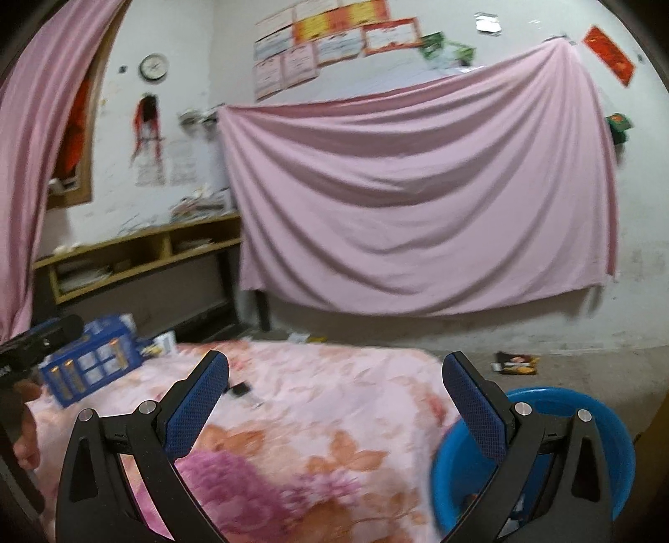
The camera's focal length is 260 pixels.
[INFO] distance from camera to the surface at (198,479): 14.5 cm
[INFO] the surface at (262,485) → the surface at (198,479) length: 5.8 cm
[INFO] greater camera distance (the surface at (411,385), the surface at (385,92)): the surface at (385,92)
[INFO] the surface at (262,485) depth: 15.1 cm
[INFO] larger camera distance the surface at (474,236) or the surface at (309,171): the surface at (309,171)
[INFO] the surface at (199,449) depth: 18.0 cm
